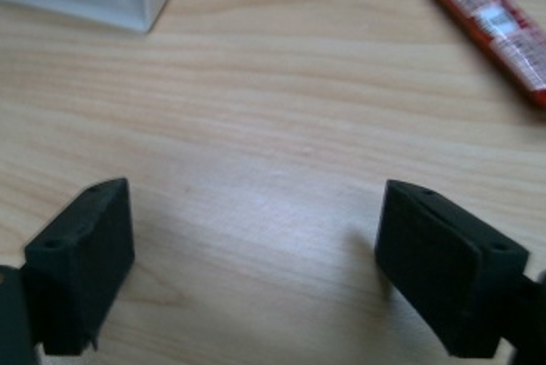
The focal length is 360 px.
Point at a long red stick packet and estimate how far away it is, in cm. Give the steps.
Location: (510, 35)
Endpoints: (497, 59), (533, 23)
Size in the image = √((533 - 497)² + (59 - 23)²) = 51 px
Real size ≈ 1.8 cm
Distance from the camera = focal length × real size / size in the image = 360 × 1.8 / 51 = 12.7 cm
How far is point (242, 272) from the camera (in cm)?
10.2
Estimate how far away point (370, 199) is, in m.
0.11
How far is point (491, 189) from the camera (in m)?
0.11
